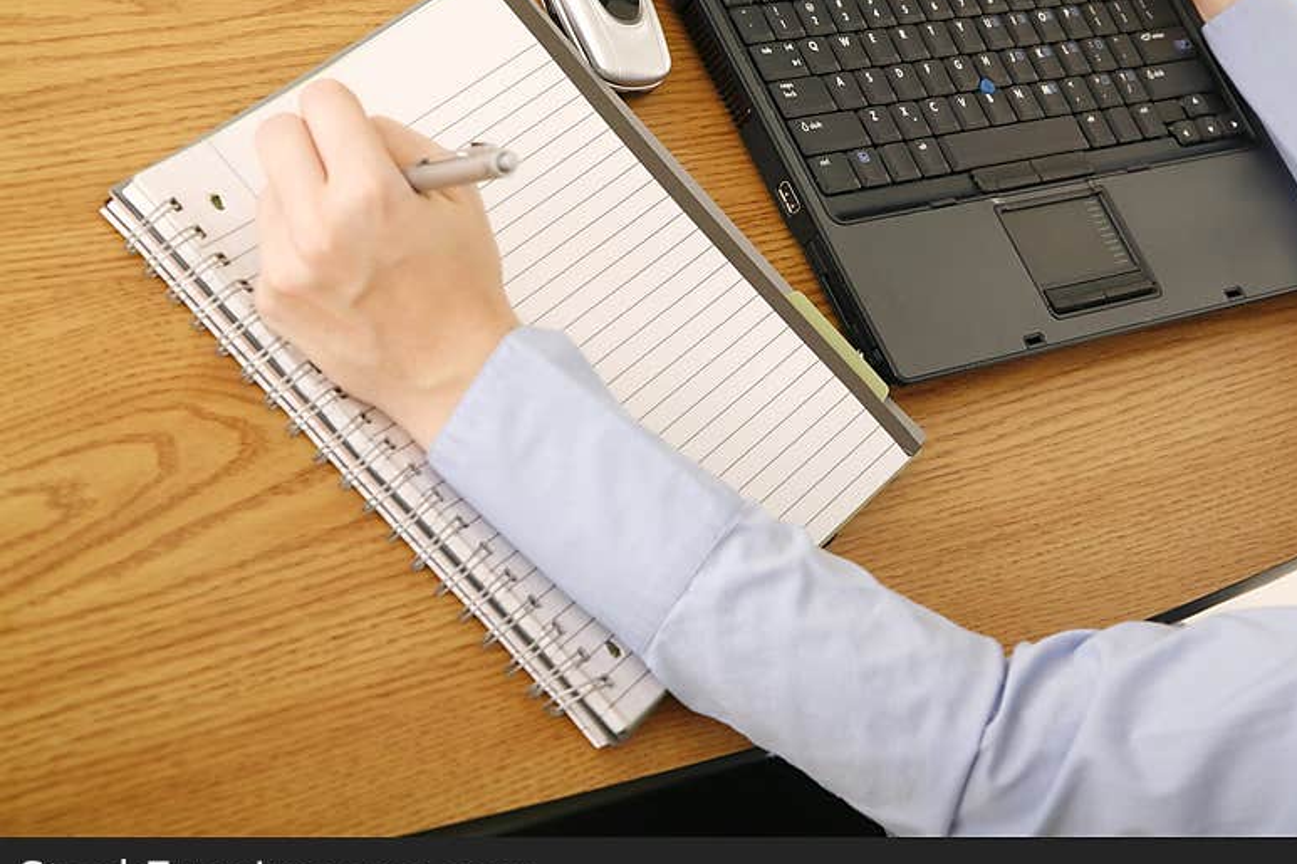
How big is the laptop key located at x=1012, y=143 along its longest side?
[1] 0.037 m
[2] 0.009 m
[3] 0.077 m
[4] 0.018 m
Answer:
3
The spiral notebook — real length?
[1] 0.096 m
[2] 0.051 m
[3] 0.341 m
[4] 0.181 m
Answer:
3
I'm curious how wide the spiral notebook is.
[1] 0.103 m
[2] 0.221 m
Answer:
2
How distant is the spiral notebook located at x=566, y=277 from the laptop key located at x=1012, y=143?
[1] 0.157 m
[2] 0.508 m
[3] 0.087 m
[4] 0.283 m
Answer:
4
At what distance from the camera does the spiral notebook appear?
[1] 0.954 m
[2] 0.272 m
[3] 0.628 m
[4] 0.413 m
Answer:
1
